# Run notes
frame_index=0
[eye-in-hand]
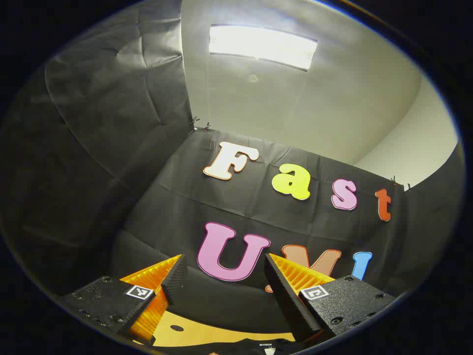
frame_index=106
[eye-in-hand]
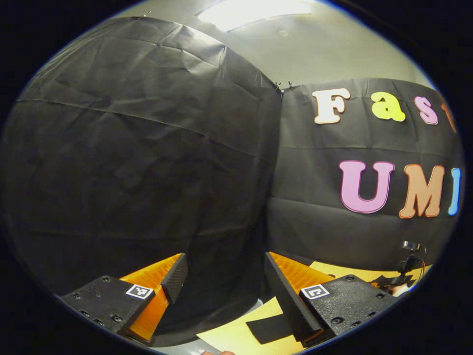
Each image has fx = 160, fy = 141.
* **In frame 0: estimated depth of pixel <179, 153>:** 96.9 centimeters.
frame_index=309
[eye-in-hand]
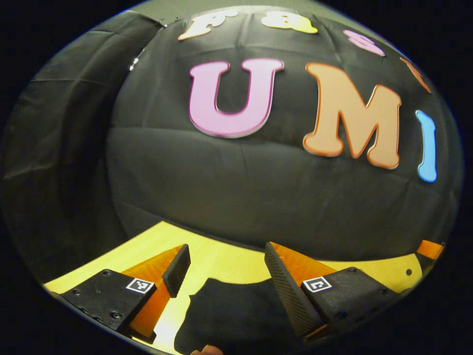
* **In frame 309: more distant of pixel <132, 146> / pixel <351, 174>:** Pixel <132, 146>.
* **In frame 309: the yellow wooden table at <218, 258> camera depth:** 35.2 centimeters.
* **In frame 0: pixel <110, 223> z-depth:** 52.4 centimeters.
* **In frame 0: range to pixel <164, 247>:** 58.5 centimeters.
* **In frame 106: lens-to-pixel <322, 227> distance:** 70.7 centimeters.
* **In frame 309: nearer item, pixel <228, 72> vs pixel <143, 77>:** Pixel <228, 72>.
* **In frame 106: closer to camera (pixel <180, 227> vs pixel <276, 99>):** Pixel <180, 227>.
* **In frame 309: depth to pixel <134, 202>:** 52.6 centimeters.
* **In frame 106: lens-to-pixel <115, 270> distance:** 24.8 centimeters.
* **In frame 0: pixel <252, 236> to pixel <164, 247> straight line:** 40.6 centimeters.
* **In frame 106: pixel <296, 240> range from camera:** 77.9 centimeters.
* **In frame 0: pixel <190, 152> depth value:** 97.3 centimeters.
